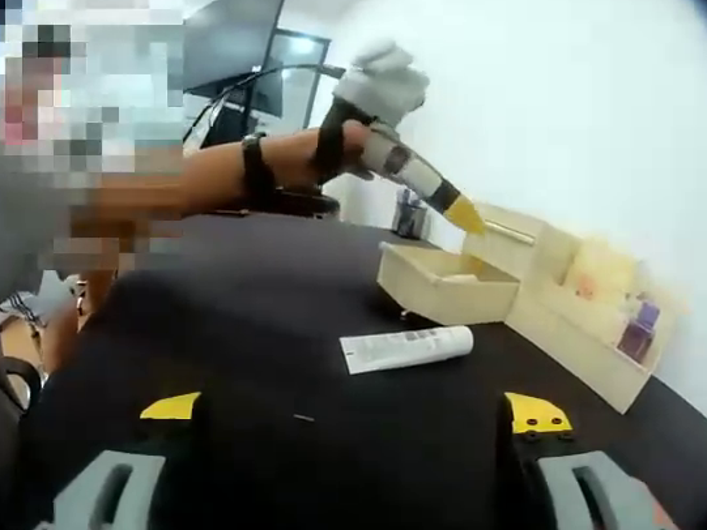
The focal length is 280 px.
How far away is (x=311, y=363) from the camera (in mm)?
193

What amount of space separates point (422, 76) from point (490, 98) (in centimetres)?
57.1

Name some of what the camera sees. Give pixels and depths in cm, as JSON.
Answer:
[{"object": "tabletop", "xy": [242, 351], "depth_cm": 18.6}, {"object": "open drawer", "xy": [444, 287], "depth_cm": 27.0}]

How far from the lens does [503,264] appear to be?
0.344m

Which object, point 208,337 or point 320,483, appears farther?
point 208,337

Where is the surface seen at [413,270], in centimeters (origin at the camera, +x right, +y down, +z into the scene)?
(6.7, 0.6, 30.3)

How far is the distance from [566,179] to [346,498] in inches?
23.62

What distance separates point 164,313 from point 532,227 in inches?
16.44

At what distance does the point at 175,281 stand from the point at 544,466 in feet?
1.087

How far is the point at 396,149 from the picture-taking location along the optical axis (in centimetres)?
20.0

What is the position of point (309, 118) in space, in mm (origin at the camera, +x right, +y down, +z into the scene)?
(-422, -1394, 2341)

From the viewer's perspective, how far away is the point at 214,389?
0.144 meters

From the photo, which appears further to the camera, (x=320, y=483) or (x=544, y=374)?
(x=544, y=374)

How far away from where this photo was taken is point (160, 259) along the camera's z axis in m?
0.305

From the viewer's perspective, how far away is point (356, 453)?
0.123m

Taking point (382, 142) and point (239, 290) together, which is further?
point (239, 290)

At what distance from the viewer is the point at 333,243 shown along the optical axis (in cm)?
55.7

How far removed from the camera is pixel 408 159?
202 mm
